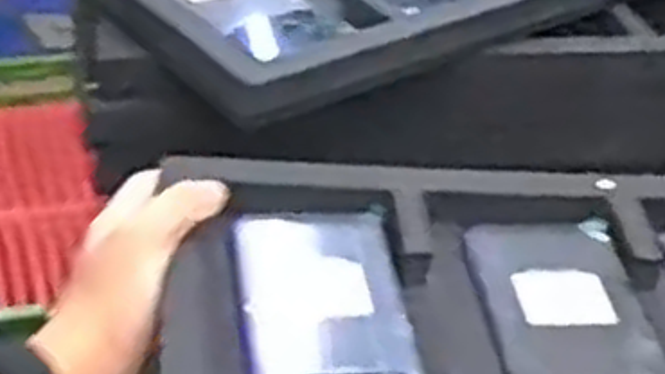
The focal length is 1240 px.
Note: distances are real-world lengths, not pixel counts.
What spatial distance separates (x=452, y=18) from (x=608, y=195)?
16.1cm

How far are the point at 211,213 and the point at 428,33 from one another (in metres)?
0.21

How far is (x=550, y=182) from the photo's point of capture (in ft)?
2.12

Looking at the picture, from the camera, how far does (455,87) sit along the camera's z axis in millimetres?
763

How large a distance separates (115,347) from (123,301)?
0.066ft

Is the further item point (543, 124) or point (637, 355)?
point (543, 124)

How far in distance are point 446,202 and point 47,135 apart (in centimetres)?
145.9

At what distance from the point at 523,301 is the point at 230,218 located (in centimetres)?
14.7

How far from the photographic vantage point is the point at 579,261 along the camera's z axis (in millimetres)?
619

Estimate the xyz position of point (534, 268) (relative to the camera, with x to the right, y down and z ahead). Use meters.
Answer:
(0.098, 0.040, 0.609)

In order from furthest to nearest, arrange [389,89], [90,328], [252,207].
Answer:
[389,89], [252,207], [90,328]

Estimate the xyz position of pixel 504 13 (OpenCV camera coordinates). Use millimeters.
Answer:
(107, -108, 772)

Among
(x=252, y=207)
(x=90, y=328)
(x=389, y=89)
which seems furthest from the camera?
(x=389, y=89)

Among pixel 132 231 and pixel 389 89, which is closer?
pixel 132 231

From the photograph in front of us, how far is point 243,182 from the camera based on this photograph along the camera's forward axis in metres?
0.62

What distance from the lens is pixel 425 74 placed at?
0.75 meters

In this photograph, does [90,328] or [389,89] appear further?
[389,89]

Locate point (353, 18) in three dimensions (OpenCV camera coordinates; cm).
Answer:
(1.2, -10.1, 74.4)

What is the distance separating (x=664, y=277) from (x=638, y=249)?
19 millimetres

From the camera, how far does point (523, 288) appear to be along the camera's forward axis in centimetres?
59.6

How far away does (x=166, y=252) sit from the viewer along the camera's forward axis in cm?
56.0

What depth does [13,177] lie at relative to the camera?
199.7 centimetres

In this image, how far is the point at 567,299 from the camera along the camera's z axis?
0.59 metres
